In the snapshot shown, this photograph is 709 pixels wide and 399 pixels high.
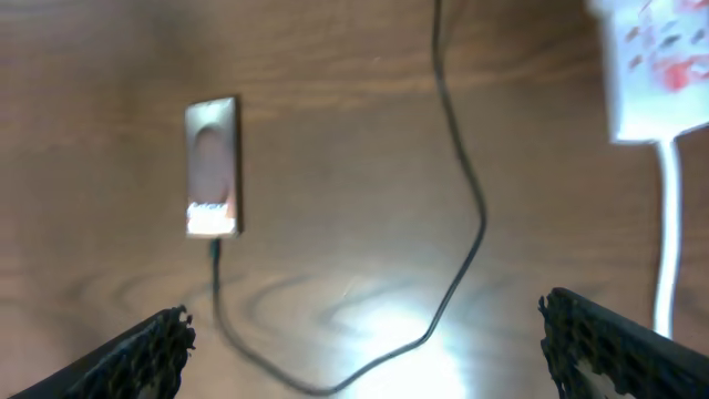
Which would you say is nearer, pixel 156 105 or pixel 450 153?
pixel 450 153

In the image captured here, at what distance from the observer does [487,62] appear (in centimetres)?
33.4

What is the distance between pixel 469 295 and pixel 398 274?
0.226ft

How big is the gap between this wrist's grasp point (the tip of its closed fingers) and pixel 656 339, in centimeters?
6.3

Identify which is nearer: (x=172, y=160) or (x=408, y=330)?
(x=408, y=330)

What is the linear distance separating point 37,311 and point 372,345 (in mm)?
526

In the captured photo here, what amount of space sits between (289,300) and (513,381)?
23.2cm

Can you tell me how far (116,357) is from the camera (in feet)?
0.234

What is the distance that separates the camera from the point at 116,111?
1.611 ft

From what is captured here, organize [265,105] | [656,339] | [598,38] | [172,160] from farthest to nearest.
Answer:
[172,160] → [265,105] → [598,38] → [656,339]

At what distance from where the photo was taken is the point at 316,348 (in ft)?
1.264

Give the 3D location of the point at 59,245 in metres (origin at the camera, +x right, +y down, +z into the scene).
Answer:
(-0.430, 0.070, 0.524)

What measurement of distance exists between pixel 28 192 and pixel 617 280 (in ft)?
2.517

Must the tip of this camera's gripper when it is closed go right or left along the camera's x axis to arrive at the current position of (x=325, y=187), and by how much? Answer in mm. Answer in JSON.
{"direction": "left", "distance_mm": 28}

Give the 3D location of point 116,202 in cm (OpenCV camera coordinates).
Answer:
(-32.0, 0.6, 48.7)

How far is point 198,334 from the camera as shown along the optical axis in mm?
437

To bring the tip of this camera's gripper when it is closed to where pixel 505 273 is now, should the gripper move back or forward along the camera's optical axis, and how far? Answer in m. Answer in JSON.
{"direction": "forward", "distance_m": 0.230}

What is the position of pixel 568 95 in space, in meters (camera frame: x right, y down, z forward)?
(0.190, -0.089, 0.311)

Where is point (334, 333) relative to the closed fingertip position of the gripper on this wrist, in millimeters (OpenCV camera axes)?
(-18, 108, 284)

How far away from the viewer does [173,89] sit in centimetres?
45.9

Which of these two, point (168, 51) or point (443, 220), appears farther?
point (168, 51)

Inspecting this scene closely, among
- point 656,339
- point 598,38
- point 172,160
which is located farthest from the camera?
point 172,160

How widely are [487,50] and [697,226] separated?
22.2 centimetres

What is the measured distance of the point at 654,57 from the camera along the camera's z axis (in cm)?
27.0

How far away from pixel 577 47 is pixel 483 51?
78 mm

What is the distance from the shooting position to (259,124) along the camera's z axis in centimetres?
41.5

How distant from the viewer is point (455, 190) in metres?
0.341
